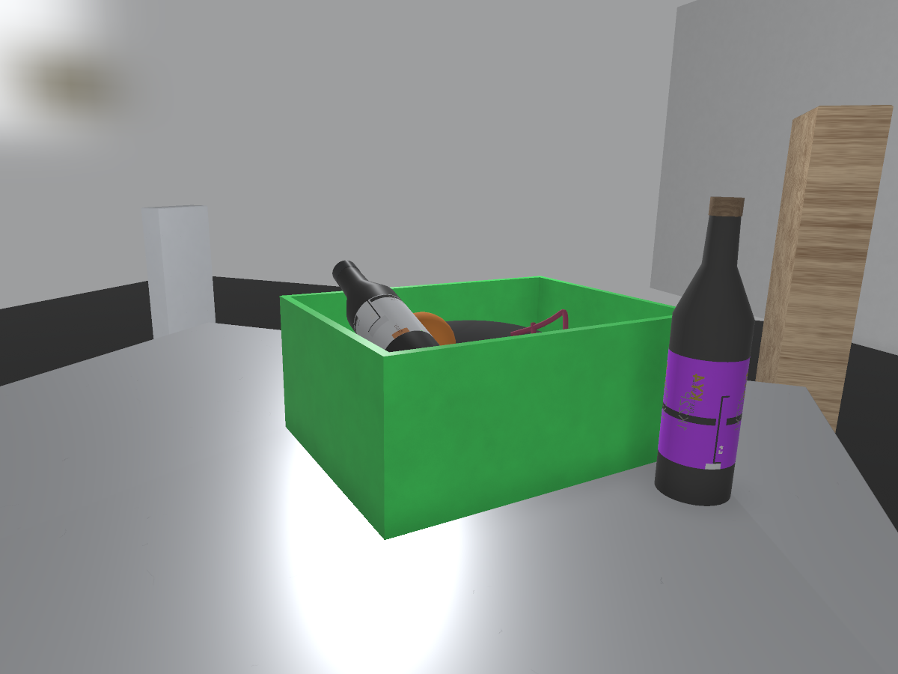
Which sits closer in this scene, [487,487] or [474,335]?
[487,487]

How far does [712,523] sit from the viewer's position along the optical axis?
2.006 feet

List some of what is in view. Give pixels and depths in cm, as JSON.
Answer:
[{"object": "bottle", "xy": [707, 370], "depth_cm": 61.2}]

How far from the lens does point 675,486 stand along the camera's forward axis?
2.140 ft

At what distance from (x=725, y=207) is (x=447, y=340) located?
306 millimetres

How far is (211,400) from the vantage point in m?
0.912

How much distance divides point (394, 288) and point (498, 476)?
0.322m

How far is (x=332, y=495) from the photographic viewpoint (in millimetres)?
651

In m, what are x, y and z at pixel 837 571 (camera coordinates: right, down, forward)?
(0.326, 0.197, 0.541)

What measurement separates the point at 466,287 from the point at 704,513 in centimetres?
43.0

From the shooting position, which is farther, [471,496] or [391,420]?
[471,496]

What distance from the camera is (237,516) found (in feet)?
1.993

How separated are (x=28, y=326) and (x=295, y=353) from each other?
4400 mm

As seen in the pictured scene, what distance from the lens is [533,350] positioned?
2.006ft

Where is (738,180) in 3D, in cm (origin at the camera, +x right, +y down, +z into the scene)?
(230.6, -124.4, 512.7)

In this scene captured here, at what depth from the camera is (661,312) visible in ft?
2.530

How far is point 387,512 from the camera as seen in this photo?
0.568m

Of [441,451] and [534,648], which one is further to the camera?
[441,451]
